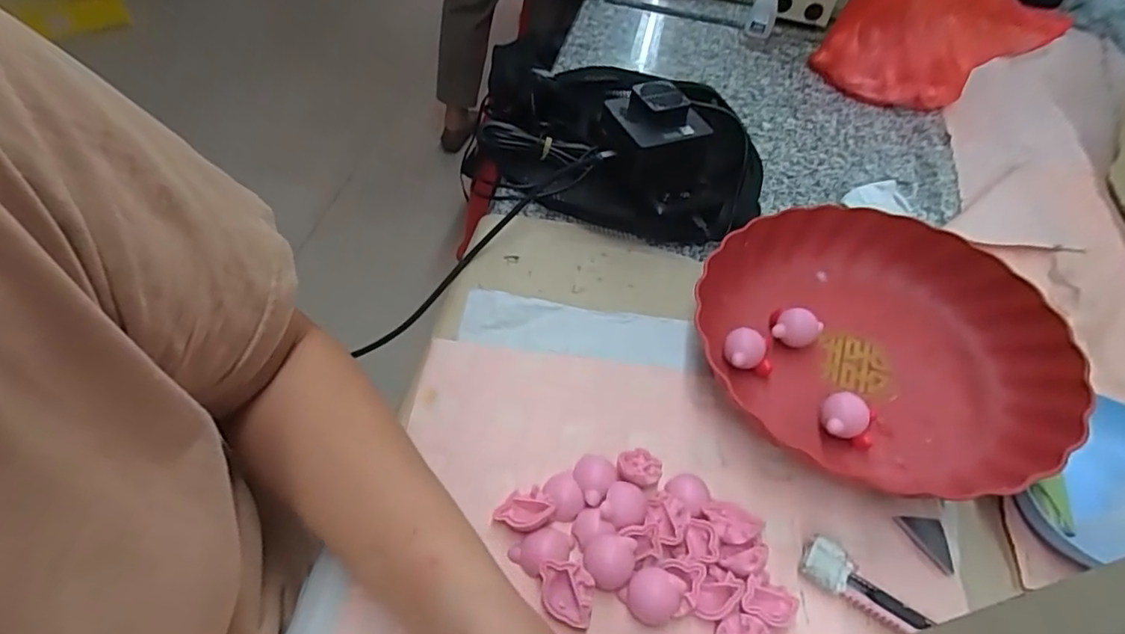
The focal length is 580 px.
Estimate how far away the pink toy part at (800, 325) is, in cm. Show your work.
Edges: (778, 314), (816, 339)
Actual size ≈ 3.4 cm
Size in the image = √((816 − 778)² + (339 − 314)²) = 45 px
Depth = focal length × actual size ÷ size in the image = 580 × 3.4 ÷ 45 = 43.8 cm
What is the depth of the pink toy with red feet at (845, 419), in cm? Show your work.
Edges: (853, 393), (853, 445)
Actual size ≈ 3.5 cm
Size in the image = 445 − 393 = 52 px
Depth = focal length × actual size ÷ size in the image = 580 × 3.5 ÷ 52 = 39.0 cm
